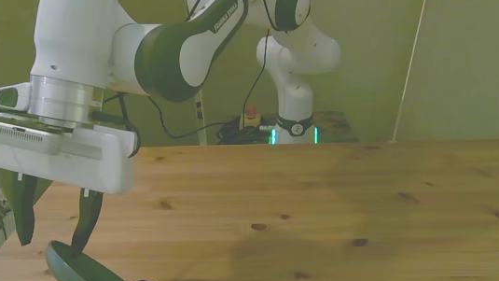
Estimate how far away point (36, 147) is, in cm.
45.6
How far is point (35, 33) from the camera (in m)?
0.420
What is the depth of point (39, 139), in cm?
45.7
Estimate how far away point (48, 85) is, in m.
0.416
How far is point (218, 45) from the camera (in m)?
0.515
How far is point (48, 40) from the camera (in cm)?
41.2
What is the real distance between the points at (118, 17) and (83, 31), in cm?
7.7
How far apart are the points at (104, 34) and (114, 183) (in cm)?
18.1
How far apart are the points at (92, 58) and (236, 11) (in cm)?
23.5
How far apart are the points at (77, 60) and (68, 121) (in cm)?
7.4
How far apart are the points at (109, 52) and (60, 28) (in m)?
0.063
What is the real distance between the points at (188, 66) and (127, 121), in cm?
10.1
